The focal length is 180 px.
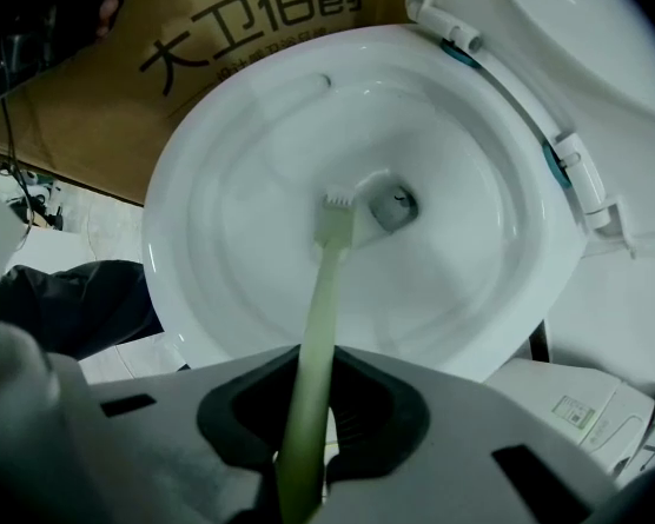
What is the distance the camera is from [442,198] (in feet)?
0.752

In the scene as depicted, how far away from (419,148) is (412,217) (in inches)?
5.17

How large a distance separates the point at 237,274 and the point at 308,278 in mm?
83

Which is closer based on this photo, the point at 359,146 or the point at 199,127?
the point at 199,127

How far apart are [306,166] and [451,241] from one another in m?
0.221

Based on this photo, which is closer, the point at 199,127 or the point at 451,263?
the point at 199,127

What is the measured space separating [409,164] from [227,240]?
282 mm

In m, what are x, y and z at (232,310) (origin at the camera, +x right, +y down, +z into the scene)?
(-0.088, 0.046, 0.152)

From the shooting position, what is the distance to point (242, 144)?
0.545ft

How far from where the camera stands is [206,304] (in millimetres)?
128

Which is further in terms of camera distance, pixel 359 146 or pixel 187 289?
pixel 359 146

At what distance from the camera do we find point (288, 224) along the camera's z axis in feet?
0.749

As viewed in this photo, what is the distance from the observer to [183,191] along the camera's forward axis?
0.414 ft

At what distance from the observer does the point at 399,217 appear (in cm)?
35.6

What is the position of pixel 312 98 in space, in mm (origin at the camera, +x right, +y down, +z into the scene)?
(-17, -200, 169)

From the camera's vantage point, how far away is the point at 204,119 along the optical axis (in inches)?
4.73

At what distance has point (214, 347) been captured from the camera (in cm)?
10.3

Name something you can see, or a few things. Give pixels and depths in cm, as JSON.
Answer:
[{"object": "drain", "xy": [394, 205], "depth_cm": 36.1}, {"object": "bowl wall", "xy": [239, 184], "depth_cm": 18.5}, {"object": "brush handle", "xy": [311, 338], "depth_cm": 10.1}]
